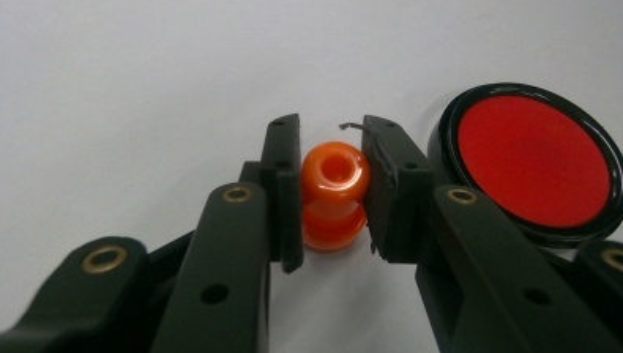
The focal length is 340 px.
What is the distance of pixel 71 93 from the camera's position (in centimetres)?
13.4

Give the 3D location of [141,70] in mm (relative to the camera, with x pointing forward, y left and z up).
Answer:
(143, 72, 45)

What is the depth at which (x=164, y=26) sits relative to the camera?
0.510 ft

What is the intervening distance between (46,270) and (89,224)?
0.017 m

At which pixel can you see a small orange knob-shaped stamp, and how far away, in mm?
(335, 196), 97 mm

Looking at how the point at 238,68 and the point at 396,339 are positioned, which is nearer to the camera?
the point at 396,339

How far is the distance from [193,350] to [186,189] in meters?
0.084

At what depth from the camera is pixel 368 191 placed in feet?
0.330

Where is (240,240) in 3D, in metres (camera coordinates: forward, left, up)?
(0.062, 0.013, -0.012)

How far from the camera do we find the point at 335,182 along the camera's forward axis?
0.331 feet

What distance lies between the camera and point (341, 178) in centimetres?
10.2

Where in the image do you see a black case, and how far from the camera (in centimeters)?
[532,161], 12.3 centimeters

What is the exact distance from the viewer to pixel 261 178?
0.267 ft

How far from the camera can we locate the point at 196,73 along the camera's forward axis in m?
0.144

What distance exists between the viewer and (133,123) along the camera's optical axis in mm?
130

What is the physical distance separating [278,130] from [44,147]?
91 mm

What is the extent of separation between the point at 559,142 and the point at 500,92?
0.028 m

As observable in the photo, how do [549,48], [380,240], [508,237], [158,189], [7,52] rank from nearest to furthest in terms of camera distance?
[508,237], [380,240], [158,189], [7,52], [549,48]

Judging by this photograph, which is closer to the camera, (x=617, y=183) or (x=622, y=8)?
(x=617, y=183)
